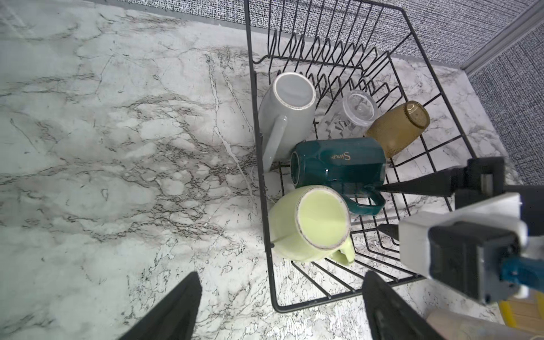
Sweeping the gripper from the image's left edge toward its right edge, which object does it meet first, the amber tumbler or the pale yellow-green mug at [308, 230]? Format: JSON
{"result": "the pale yellow-green mug"}

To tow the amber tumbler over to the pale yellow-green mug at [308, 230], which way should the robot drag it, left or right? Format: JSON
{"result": "left"}

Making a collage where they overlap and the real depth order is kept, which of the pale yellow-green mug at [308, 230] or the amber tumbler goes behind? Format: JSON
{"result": "the amber tumbler"}

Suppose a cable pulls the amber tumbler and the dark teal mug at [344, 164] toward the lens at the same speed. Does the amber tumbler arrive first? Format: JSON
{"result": "no"}

